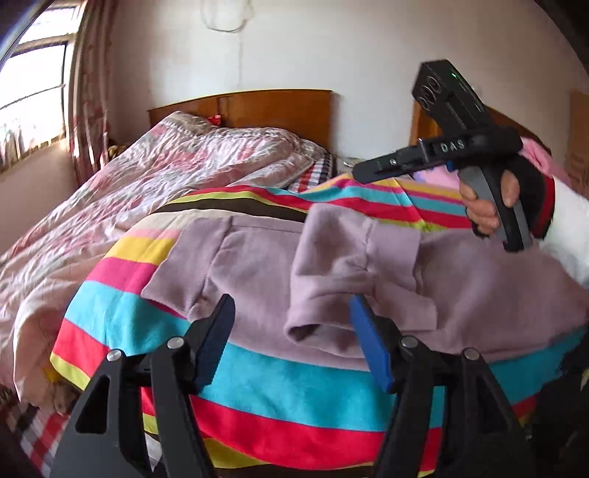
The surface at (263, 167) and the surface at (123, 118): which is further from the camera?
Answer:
surface at (123, 118)
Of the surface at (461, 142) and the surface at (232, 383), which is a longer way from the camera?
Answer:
surface at (232, 383)
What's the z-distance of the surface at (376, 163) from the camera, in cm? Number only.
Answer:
16.4
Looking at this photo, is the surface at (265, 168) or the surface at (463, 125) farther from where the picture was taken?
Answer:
surface at (265, 168)
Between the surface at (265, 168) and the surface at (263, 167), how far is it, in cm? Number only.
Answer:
4.2
